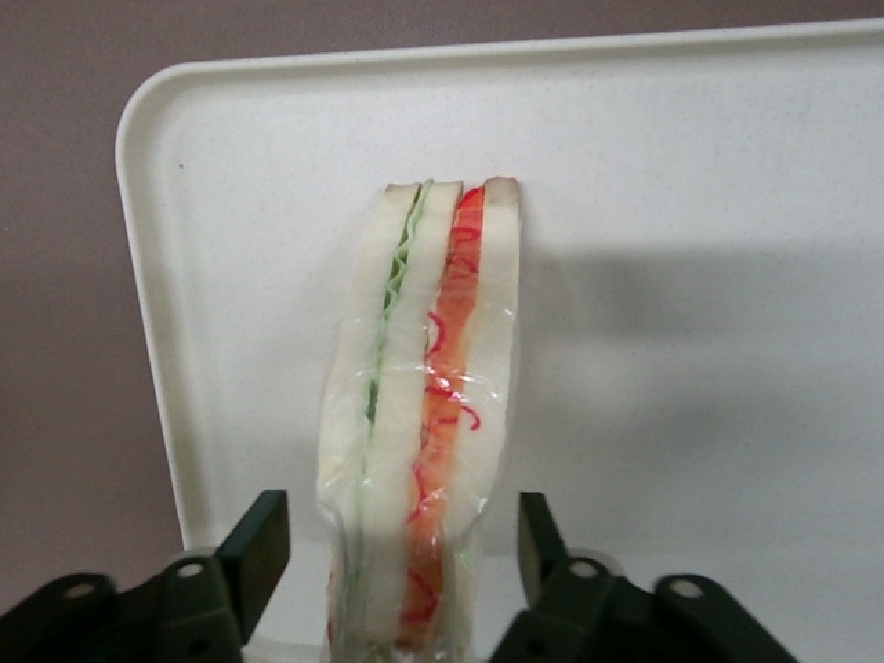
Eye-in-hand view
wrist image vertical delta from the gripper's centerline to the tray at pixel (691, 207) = 92 millimeters up
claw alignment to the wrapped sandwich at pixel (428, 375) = 8 millimeters to the right; 48 millimeters up
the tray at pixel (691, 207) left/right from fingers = 94 millimeters to the right
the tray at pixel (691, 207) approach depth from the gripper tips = 29 millimeters
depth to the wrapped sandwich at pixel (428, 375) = 132 millimeters
